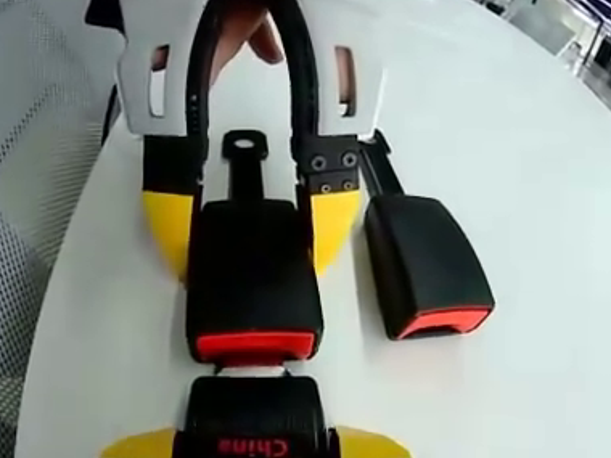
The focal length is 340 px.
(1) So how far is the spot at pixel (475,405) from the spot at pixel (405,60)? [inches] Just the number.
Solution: 16
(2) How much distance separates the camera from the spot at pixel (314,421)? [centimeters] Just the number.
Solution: 10
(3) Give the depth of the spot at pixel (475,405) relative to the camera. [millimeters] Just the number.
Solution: 139
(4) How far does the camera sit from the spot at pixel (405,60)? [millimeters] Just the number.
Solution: 391
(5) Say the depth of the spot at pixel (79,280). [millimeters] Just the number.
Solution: 140
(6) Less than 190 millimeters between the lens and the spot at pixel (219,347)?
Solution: Yes
